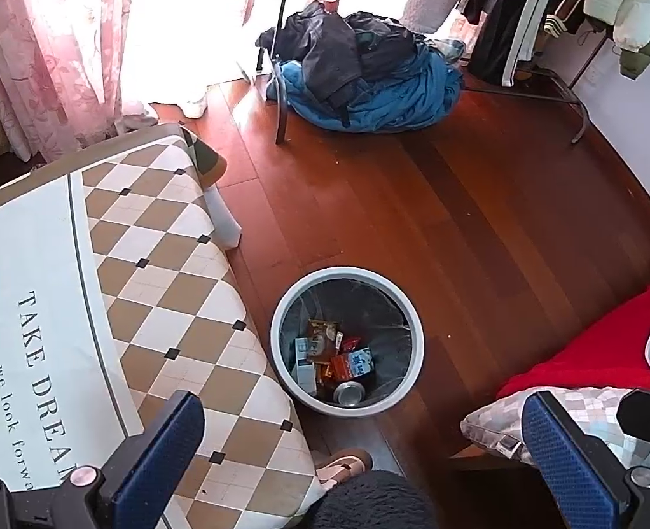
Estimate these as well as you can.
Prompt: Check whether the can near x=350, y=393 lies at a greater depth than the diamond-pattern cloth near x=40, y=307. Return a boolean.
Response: true

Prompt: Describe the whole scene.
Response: A round bin lined with a bag stands on a reddish-brown wooden floor, with a few boxes and a can inside. To the left is a surface covered with patterned material, and to the right is something red next to a pale checked item. At the back, a pile of dark and blue fabric lies near a metal frame and pink curtains.

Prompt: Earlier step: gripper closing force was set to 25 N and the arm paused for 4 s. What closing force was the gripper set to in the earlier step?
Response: The gripper closing force was set to 25 N.

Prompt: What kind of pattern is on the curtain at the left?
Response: A floral pattern

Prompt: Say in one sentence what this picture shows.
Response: It shows a room seen from above, with a bin holding some rubbish on a wooden floor and two gripper jaws at the bottom edge.

